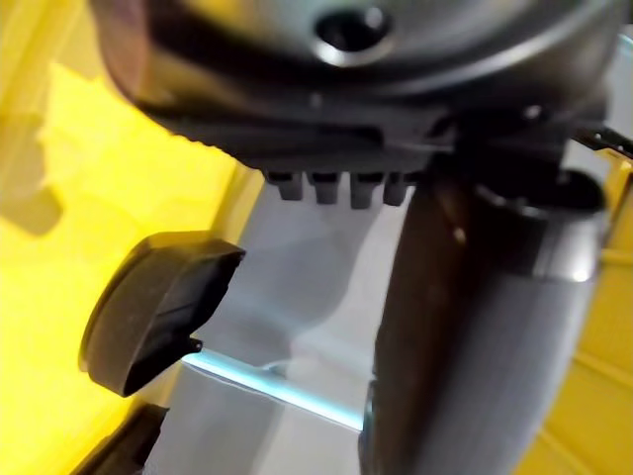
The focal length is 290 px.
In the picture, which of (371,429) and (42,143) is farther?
(42,143)

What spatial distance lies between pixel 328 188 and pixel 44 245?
15.2cm

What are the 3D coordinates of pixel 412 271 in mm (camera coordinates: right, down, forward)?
(16, 3, 59)

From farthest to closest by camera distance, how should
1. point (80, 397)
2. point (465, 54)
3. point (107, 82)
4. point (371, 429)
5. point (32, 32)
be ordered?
point (80, 397) → point (107, 82) → point (32, 32) → point (371, 429) → point (465, 54)

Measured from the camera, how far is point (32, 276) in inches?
6.05

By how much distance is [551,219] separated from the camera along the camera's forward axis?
0.042 metres

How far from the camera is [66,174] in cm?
14.7

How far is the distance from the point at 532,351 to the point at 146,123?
228 mm

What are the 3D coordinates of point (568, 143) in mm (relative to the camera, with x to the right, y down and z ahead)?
(43, -20, 55)

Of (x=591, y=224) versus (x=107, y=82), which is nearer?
(x=591, y=224)

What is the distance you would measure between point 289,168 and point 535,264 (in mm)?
53

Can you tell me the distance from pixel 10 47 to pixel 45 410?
0.745 feet

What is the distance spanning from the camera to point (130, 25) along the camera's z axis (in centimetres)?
4.2

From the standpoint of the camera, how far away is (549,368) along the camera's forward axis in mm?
50

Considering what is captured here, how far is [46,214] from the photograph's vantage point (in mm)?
146

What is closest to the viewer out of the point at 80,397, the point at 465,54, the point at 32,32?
the point at 465,54

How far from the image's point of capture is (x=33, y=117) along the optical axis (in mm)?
116

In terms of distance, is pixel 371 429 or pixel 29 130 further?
pixel 29 130

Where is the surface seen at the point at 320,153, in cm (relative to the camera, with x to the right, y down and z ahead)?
(-0.2, -2.1, 6.1)

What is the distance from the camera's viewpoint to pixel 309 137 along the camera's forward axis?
55 mm

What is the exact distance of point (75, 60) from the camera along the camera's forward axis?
4.86 inches

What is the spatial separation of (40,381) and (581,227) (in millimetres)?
282

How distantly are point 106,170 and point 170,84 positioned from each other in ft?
0.550
